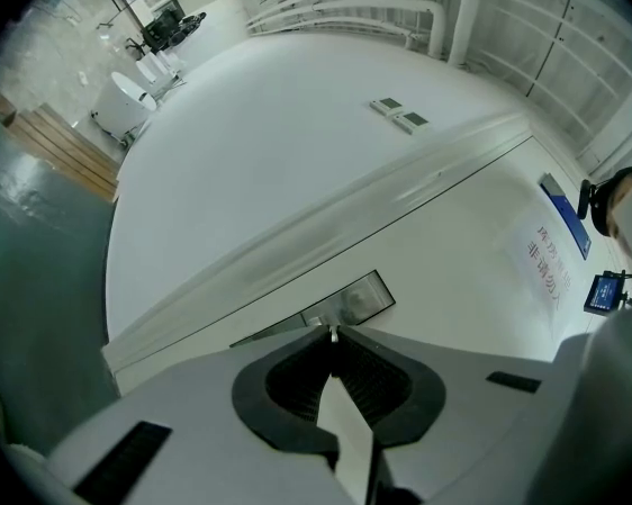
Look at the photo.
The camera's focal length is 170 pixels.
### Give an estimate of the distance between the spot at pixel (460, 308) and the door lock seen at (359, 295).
18.8 centimeters

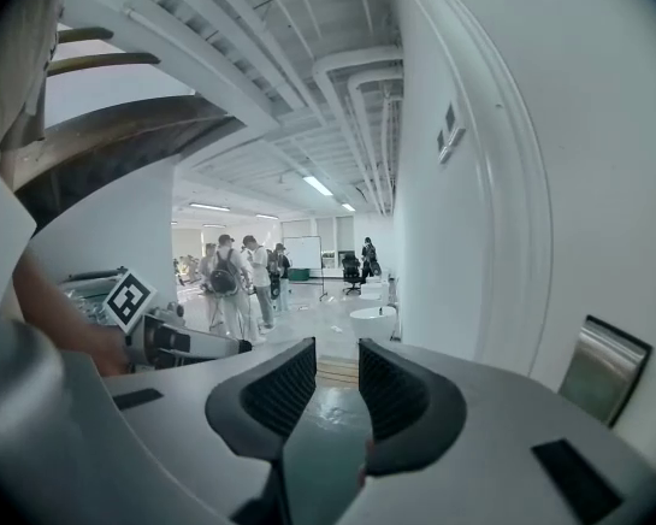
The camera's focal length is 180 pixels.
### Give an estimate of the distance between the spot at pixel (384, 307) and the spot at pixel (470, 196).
252.8 centimeters

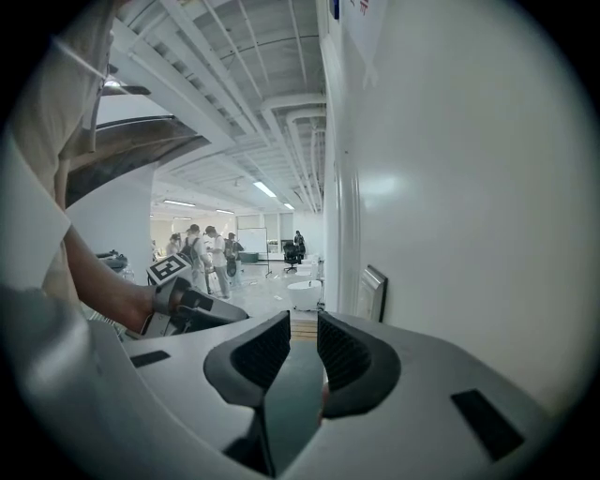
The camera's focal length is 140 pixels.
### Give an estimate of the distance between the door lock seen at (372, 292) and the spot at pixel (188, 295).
26.7 centimeters

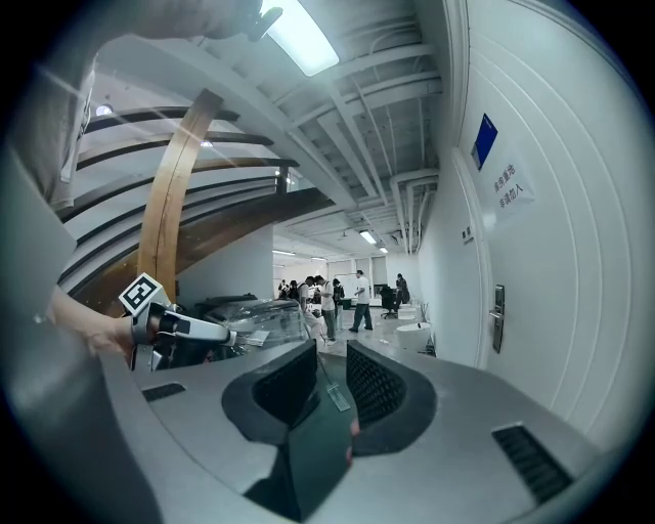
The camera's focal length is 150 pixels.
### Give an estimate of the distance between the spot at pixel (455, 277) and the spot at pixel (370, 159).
137.8 centimeters

